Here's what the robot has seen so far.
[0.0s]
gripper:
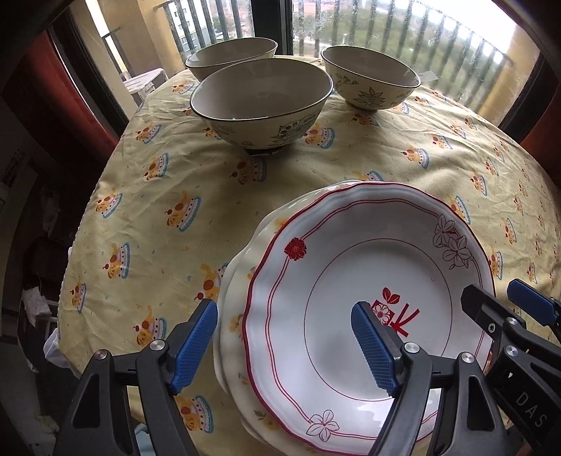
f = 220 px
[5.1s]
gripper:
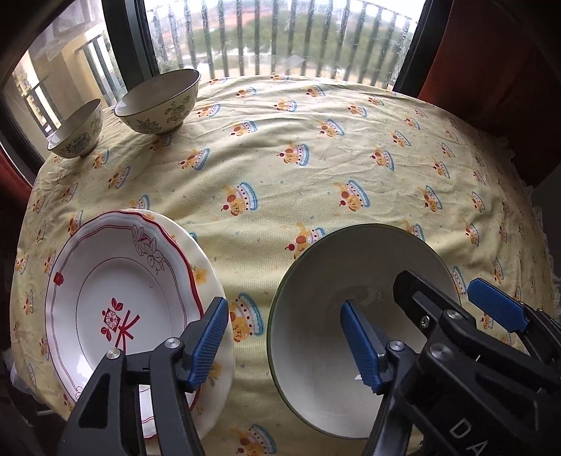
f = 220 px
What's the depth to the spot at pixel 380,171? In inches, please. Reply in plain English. It's roughly 9.2 inches from the lens.
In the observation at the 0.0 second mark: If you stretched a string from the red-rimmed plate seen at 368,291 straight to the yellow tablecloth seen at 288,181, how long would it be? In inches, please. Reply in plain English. I get 4.7 inches.
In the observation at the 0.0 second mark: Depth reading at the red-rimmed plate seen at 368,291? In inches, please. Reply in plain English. Its depth is about 5.3 inches.
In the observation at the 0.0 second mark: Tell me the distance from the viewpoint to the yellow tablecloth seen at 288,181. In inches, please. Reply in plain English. Maybe 7.6 inches.
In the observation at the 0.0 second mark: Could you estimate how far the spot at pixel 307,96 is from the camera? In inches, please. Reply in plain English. 6.9 inches, roughly.
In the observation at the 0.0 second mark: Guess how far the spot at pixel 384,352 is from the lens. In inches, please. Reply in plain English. 2.9 inches, roughly.
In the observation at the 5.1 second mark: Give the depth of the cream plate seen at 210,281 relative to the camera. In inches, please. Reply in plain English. It's roughly 5.3 inches from the lens.
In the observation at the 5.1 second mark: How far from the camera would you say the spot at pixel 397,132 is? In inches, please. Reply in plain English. It's about 11.0 inches away.
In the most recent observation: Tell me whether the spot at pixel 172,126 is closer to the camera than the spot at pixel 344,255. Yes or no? no
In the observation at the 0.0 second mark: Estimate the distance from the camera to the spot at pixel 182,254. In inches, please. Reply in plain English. The spot at pixel 182,254 sits about 6.9 inches away.
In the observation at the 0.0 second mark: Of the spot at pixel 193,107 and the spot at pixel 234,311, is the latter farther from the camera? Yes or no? no
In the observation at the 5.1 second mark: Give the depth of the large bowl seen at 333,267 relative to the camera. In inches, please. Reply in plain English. The camera is 4.8 inches from the large bowl seen at 333,267.
